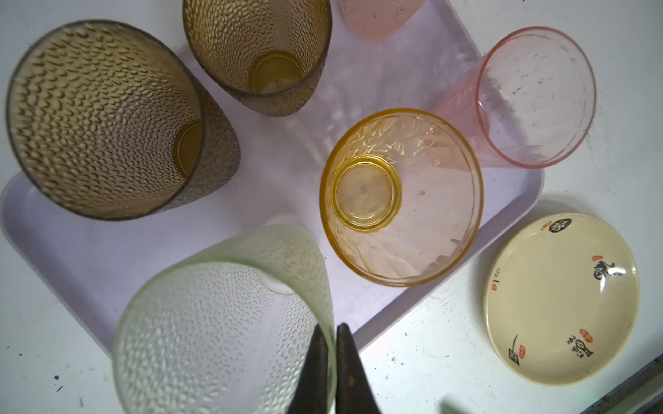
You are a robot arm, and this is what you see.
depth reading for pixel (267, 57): 0.187 metres
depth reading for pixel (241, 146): 0.194 metres
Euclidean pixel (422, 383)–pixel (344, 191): 0.189 metres
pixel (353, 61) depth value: 0.197 metres
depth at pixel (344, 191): 0.201 metres
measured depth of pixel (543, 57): 0.143 metres
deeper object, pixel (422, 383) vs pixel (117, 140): pixel (422, 383)
